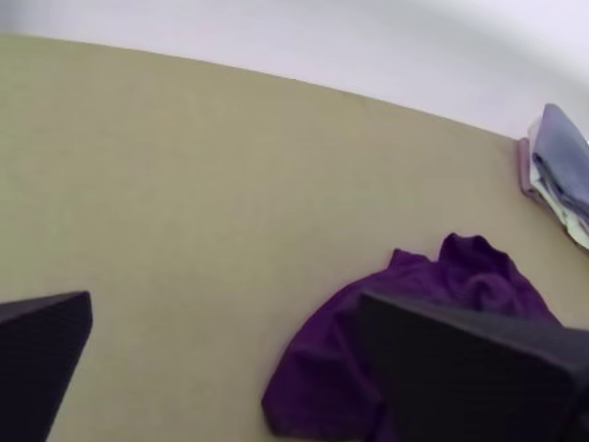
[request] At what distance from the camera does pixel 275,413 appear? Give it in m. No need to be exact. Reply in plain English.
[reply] The z-distance from the camera to pixel 275,413 is 0.30 meters.
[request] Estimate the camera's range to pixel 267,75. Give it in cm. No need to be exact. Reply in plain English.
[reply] Pixel 267,75 appears at a camera distance of 54 centimeters.
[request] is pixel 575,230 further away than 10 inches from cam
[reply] Yes
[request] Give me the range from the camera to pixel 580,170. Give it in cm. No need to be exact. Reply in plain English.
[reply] Along the camera's viewing axis, pixel 580,170 is 64 centimeters out.
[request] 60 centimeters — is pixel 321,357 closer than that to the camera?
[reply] Yes
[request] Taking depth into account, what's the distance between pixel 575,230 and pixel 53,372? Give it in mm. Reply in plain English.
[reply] From pixel 575,230 to pixel 53,372 it is 777 millimeters.
